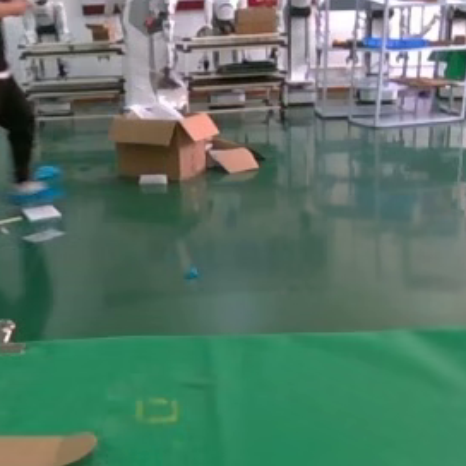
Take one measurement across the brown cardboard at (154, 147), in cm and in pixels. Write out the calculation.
Actual span ~ 59.6 cm
Edges: (117, 147), (206, 147)
Span in the image = 206 - 117 = 89 px
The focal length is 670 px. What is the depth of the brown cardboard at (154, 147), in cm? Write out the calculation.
Distance from the camera = focal length * actual span / span in the image = 670 * 59.6 / 89 = 448.7 cm
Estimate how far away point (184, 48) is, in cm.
657.7
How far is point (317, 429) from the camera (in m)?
0.592
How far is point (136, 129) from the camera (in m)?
4.400
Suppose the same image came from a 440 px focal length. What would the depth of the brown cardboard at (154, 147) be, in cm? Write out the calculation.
Distance from the camera = focal length * actual span / span in the image = 440 * 59.6 / 89 = 294.7 cm
